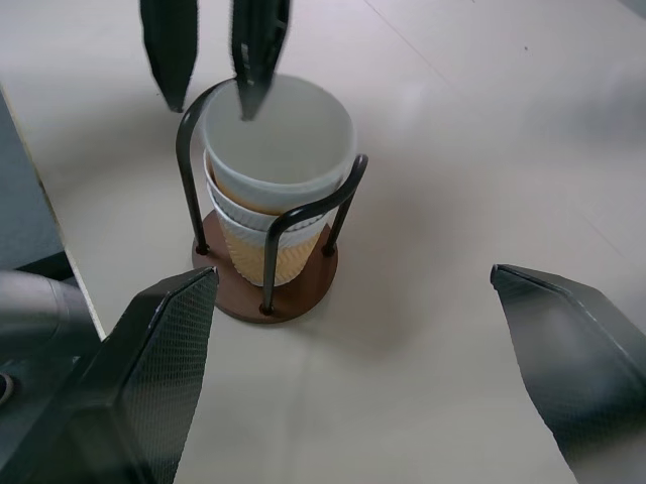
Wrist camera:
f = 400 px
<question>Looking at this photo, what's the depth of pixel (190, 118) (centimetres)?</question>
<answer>17.8 centimetres</answer>
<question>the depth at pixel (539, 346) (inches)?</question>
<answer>3.2 inches</answer>
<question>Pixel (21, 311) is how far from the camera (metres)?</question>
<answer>0.388 metres</answer>
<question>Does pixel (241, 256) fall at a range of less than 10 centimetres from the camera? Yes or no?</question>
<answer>No</answer>
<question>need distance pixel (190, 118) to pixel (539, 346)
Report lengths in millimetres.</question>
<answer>161 millimetres</answer>
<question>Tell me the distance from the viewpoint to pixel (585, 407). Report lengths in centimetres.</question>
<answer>6.8 centimetres</answer>
